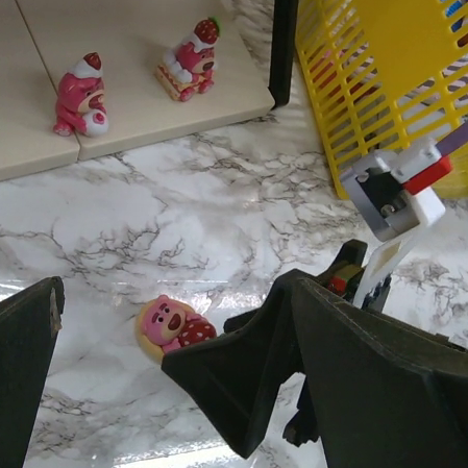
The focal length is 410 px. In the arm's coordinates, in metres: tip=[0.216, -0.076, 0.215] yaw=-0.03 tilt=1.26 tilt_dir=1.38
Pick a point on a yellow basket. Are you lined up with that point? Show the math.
Yellow basket: at (399, 76)
Going straight down, the gripper lands at: (77, 340)
Error right in the image ≈ 0.257 m
Error up in the image ≈ 0.242 m
Image right, in the arm's axes = (cos(yaw), sin(yaw)) = (cos(-0.03), sin(-0.03)) = (1.000, -0.030)
Image up, in the arm's axes = (-sin(yaw), cos(yaw)) = (0.030, 1.000)
Move = error right · image right + error up · image up = 0.257 · (1.000, -0.030) + 0.242 · (0.030, 1.000) = (0.264, 0.234) m
Goal = tip + move = (0.216, -0.076) + (0.264, 0.234) = (0.480, 0.158) m
Length of the move = √(0.264² + 0.234²) = 0.353 m
Lined up (within 0.02 m)? 0.353 ≥ 0.02, so no
